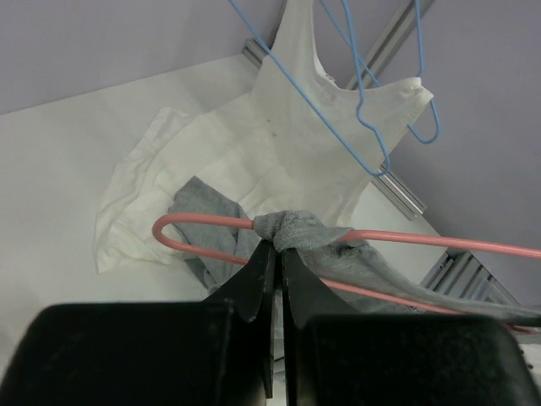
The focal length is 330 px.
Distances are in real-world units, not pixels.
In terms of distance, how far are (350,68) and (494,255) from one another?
0.545m

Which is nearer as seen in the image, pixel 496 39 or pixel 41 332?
pixel 41 332

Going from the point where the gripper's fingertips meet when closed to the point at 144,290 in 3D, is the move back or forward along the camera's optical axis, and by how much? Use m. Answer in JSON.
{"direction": "forward", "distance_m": 0.352}

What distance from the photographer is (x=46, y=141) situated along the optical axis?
1.848 feet

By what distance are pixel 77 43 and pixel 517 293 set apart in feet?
3.363

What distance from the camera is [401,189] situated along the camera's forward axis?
75.7 cm

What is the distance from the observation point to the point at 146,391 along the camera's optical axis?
3.0 centimetres

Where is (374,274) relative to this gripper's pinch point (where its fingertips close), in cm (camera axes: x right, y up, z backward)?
(4.9, -1.6, -1.5)

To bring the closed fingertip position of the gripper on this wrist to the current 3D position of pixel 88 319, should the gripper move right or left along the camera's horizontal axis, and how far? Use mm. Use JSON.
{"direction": "left", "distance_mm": 20}

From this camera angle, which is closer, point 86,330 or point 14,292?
point 86,330

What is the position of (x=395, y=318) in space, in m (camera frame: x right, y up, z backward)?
(0.012, -0.012, -0.033)

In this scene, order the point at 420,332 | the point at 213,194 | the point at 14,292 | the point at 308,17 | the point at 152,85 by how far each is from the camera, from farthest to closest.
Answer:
1. the point at 152,85
2. the point at 213,194
3. the point at 308,17
4. the point at 14,292
5. the point at 420,332

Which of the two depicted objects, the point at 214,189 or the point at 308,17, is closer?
the point at 308,17

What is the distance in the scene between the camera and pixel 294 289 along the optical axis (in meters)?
0.088

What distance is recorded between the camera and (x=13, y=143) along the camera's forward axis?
0.543 meters

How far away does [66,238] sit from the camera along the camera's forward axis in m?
0.500

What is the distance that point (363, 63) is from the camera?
660 mm

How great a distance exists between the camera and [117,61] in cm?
62.9

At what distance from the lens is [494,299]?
2.407ft

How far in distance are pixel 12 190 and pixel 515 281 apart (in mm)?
996

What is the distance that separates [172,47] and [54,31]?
0.233 meters

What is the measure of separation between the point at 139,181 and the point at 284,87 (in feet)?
1.036

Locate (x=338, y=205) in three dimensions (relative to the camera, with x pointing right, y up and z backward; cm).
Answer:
(10.8, -0.4, -56.1)

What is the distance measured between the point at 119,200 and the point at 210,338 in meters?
0.573

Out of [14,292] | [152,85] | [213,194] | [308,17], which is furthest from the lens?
[152,85]

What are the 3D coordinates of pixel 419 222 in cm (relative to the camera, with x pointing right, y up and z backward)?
(34.3, -4.6, -77.9)

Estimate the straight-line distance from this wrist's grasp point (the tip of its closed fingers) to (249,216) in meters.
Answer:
0.458
